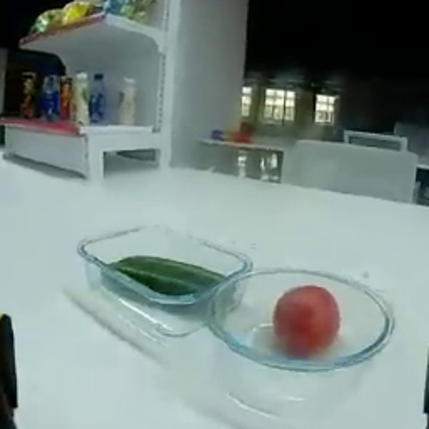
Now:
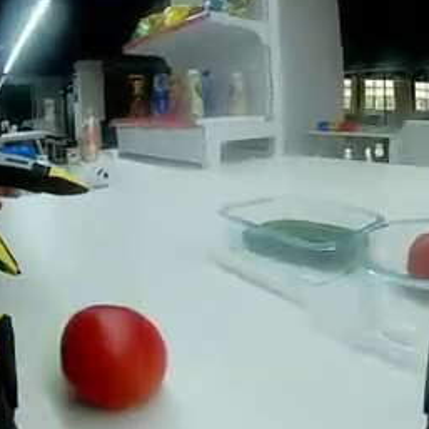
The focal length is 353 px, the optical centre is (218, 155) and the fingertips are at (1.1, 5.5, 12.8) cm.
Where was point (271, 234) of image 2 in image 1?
[125, 282]
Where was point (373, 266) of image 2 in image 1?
[225, 335]
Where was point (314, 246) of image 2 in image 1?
[168, 300]
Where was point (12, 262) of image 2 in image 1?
out of view
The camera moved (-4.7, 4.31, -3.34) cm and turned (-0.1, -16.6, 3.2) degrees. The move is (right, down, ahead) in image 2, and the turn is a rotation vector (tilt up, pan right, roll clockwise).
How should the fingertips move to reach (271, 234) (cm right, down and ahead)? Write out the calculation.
Match in image 1: (125, 282)
Lens distortion: too large to triangulate
Depth ~ 38.1 cm
Right of the camera ~ 5.8 cm
Down from the camera ~ 8.8 cm
From the fingertips = (right, down, depth) - fingertips = (5.8, 8.8, 38.1) - (1.1, 5.5, 12.8) = (4.7, 3.3, 25.3) cm
Between the fingers? no
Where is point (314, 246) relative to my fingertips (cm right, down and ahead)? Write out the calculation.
Match in image 1: (168, 300)
Lens distortion: too large to triangulate
Depth ~ 33.8 cm
Right of the camera ~ 9.7 cm
Down from the camera ~ 9.1 cm
From the fingertips = (right, down, depth) - fingertips = (9.7, 9.1, 33.8) - (1.1, 5.5, 12.8) = (8.6, 3.6, 21.0) cm
Between the fingers? no
